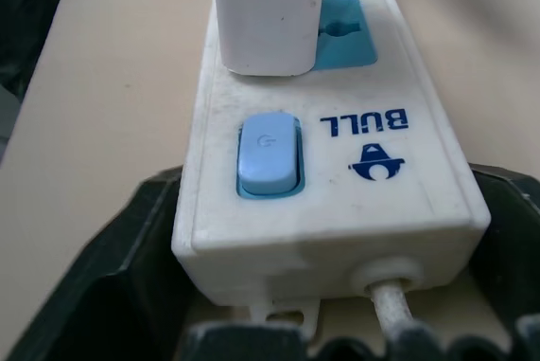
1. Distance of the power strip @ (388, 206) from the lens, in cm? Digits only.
6.5
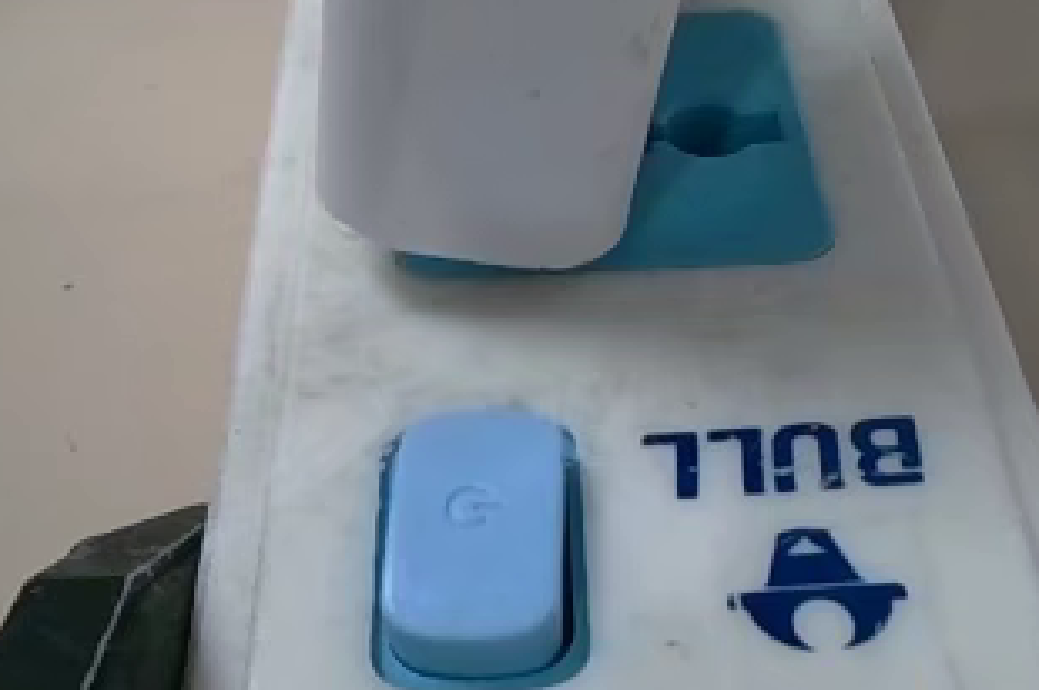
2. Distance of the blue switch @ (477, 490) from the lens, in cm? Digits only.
8.1
